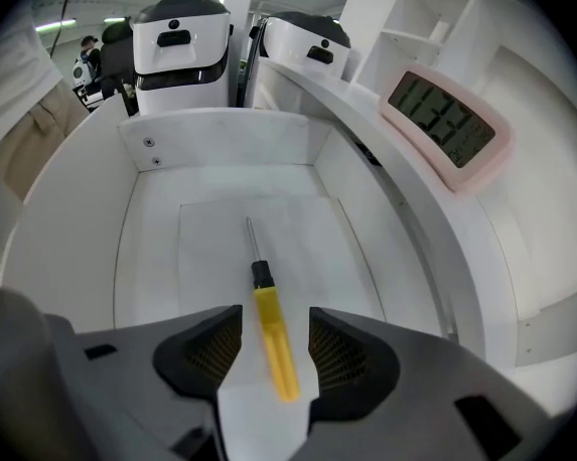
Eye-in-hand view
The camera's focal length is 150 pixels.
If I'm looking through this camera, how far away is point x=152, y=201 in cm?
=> 14.4
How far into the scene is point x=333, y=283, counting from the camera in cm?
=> 15.3
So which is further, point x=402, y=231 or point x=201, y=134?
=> point x=201, y=134
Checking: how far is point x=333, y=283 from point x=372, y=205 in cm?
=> 9.7
